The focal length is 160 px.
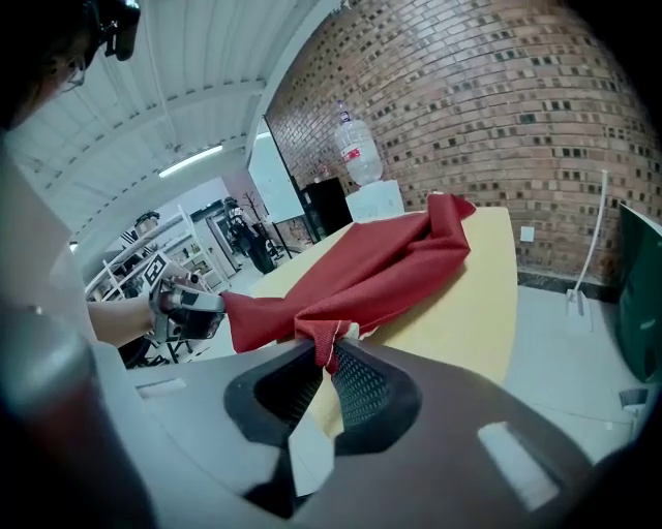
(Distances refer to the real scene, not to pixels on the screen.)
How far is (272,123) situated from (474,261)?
2.79m

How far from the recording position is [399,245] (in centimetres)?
27.0

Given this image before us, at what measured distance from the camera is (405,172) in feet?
3.35

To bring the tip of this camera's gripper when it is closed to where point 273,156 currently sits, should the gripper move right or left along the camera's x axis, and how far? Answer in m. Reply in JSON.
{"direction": "left", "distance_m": 0.460}

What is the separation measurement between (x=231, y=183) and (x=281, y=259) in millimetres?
2724

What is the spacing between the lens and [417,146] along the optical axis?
2.773 ft

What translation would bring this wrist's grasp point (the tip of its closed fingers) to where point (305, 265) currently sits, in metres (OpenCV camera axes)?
(-0.067, -0.045, 0.376)

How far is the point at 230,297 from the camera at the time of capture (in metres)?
0.23

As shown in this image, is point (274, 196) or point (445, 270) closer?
point (445, 270)

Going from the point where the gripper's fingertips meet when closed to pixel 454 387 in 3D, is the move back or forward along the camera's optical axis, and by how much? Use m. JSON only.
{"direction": "back", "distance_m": 0.062}

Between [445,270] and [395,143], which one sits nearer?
[445,270]

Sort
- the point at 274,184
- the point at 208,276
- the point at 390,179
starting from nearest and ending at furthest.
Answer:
1. the point at 390,179
2. the point at 274,184
3. the point at 208,276

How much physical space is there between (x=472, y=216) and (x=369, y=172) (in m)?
0.83

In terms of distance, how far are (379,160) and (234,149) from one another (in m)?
3.69

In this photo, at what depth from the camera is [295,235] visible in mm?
2252

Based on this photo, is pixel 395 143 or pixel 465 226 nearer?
pixel 465 226

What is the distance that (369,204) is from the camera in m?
1.00

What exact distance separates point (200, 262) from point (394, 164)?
3664 millimetres

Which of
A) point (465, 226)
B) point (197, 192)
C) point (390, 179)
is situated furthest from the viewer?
point (197, 192)

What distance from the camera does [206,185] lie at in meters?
3.32

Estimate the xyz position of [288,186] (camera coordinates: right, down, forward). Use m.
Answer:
(-0.344, -0.634, 1.211)

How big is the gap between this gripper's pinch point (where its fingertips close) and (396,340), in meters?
0.11

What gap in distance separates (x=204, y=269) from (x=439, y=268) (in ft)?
12.39

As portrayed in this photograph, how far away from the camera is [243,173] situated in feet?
11.45

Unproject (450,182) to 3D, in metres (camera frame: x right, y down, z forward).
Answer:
(0.806, -0.534, 0.824)

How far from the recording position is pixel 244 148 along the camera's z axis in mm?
2941

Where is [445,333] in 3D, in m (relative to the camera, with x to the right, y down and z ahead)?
(0.126, 0.077, 0.140)
